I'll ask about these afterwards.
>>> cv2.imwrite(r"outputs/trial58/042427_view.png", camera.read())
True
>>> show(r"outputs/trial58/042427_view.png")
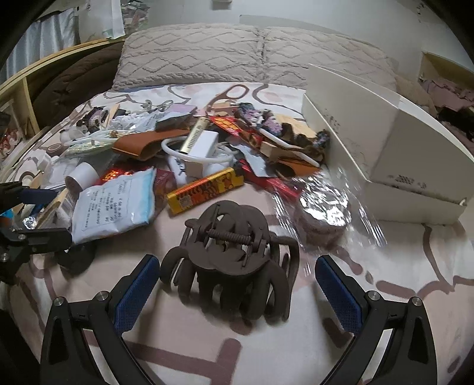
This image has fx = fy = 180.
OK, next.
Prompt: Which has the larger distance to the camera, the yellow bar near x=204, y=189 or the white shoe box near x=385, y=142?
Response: The yellow bar

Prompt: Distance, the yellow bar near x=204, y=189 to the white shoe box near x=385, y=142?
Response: 6.2 inches

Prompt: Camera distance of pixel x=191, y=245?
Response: 3.8 inches

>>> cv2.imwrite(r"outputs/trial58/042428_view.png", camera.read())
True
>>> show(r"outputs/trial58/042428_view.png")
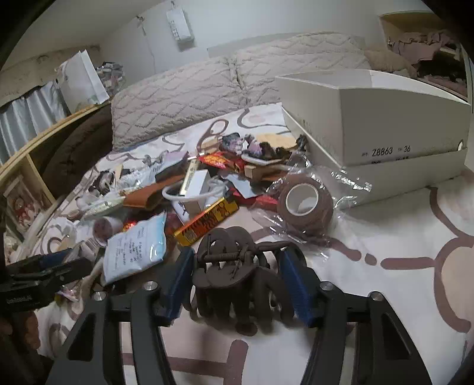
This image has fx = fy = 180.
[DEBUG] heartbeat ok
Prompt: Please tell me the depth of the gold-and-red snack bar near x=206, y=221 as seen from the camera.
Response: 7.5 inches

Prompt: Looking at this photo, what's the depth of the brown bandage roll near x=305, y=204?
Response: 5.4 inches

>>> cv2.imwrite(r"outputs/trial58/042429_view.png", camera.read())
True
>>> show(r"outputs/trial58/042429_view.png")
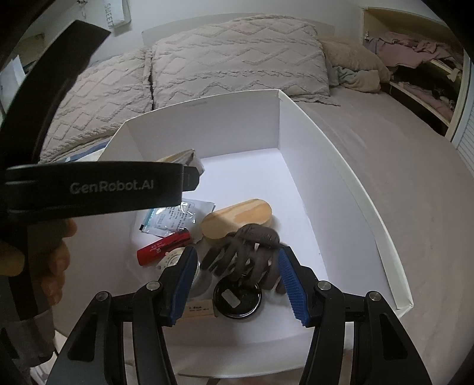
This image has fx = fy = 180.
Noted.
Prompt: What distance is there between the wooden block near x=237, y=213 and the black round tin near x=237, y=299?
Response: 3.8 inches

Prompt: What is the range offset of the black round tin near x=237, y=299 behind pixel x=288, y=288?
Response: 2.7 inches

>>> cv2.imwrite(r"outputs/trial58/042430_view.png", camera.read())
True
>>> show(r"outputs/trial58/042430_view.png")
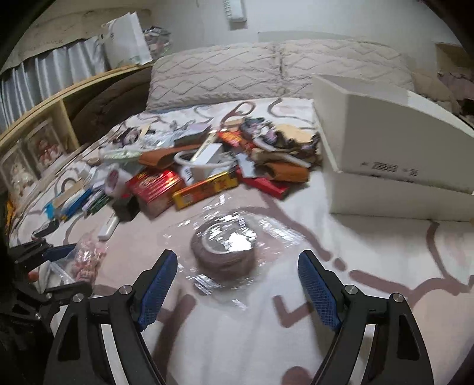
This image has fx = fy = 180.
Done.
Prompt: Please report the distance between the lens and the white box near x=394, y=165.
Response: 4.4 inches

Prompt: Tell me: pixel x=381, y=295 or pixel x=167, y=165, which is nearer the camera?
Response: Pixel x=381, y=295

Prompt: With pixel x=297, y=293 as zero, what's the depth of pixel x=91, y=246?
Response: 2.5 inches

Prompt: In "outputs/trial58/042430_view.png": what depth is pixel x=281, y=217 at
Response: 6.6 inches

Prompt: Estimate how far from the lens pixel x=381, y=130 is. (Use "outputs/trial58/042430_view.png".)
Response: 3.9 inches

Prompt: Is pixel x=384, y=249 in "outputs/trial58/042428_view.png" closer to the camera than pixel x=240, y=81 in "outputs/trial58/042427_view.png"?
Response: Yes

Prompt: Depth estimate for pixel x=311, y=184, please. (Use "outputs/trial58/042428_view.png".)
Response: 5.5 inches

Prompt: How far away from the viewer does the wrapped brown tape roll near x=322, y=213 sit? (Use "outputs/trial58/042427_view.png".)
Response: 4.8 inches

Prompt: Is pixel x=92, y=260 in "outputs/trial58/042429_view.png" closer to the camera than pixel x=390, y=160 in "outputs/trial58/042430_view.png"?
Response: No

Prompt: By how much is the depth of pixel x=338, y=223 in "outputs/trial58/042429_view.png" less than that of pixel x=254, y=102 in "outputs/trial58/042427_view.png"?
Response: 8.4 inches

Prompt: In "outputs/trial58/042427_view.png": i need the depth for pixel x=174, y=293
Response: 4.1 inches

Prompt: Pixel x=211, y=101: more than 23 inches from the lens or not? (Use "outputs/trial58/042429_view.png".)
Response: No

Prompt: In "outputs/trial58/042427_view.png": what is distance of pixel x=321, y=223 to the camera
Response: 4.7 inches

